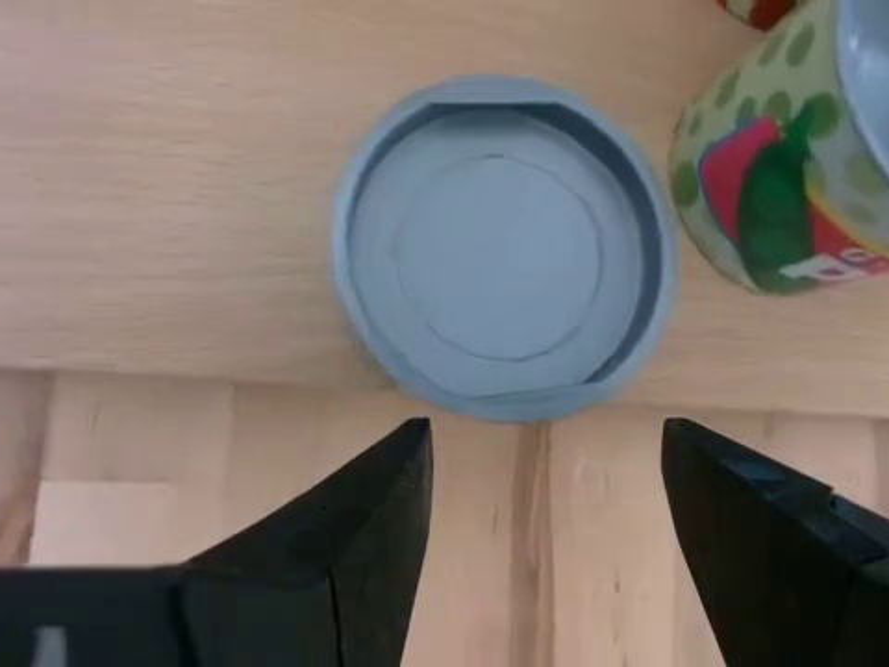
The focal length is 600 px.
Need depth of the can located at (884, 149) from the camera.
Roughly 9.9 cm
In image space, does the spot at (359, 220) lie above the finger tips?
Yes
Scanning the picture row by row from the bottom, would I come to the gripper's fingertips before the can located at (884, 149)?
Yes
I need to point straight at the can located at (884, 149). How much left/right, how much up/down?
Right by 5.3 cm, up by 5.0 cm
